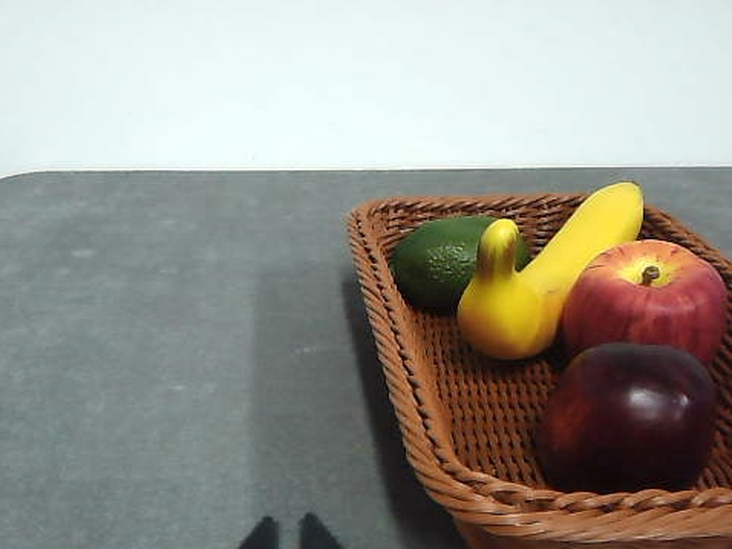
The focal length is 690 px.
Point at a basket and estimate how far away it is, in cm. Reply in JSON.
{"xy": [467, 407], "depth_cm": 34.3}
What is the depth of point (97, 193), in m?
0.66
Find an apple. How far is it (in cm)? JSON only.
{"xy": [651, 292], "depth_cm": 31.0}
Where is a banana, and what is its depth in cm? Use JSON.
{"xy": [509, 315], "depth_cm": 32.6}
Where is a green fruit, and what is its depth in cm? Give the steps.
Location: (434, 261)
Edge pixels: (415, 305), (453, 216)
Apparent size = √((453 − 415)² + (305 − 216)²) = 97 px
True size ≈ 5.6 cm
Depth = focal length × true size ÷ apparent size = 690 × 5.6 ÷ 97 = 39.8 cm
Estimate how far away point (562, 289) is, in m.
0.35
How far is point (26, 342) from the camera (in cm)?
41.7
